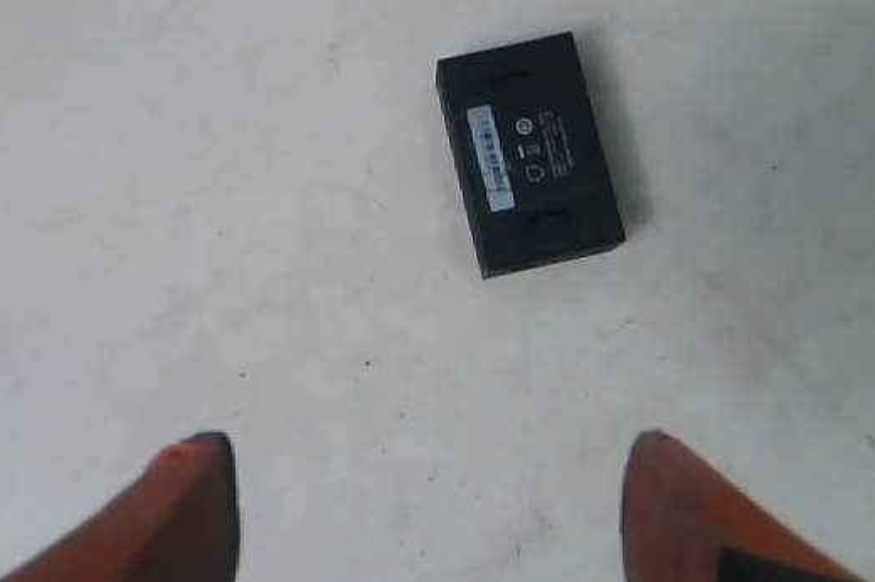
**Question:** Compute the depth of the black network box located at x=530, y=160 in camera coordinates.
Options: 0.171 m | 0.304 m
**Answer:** 0.304 m

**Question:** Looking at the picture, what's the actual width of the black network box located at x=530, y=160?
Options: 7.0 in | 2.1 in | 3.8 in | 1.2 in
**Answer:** 2.1 in

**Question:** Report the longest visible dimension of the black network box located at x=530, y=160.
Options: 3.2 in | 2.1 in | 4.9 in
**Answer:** 3.2 in

